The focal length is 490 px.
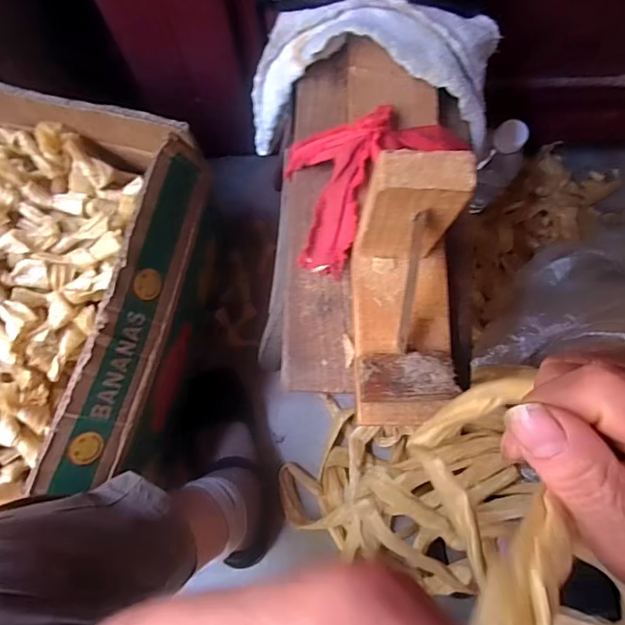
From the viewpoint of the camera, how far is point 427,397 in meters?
0.293

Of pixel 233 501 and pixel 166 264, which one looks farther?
pixel 233 501

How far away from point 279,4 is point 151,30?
17.6 cm

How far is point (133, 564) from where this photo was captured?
0.343 m

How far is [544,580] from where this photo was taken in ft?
0.461

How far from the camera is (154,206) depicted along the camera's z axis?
0.437 meters

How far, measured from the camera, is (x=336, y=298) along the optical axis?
33.2 centimetres

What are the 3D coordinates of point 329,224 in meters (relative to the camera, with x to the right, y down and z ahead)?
(0.011, -0.059, 0.327)

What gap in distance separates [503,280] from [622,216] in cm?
22.3

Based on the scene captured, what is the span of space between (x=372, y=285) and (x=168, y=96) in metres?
0.396

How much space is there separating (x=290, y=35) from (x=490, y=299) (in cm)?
41.8

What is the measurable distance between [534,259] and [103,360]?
517mm

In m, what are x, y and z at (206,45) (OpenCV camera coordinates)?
(-0.104, -0.264, 0.485)

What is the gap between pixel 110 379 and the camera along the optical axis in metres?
0.428

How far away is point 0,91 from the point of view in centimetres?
42.9

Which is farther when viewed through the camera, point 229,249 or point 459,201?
point 229,249

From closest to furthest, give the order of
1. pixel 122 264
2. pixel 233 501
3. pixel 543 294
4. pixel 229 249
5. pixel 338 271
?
pixel 338 271 < pixel 122 264 < pixel 233 501 < pixel 543 294 < pixel 229 249

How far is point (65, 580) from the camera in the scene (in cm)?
28.9

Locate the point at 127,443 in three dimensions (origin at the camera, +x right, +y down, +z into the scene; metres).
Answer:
(-0.171, 0.121, 0.455)

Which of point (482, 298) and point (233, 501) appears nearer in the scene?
point (233, 501)

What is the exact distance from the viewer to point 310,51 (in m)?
0.331

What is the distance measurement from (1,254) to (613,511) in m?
0.487

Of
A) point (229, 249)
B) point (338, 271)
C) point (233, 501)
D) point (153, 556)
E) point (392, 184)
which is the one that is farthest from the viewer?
point (229, 249)
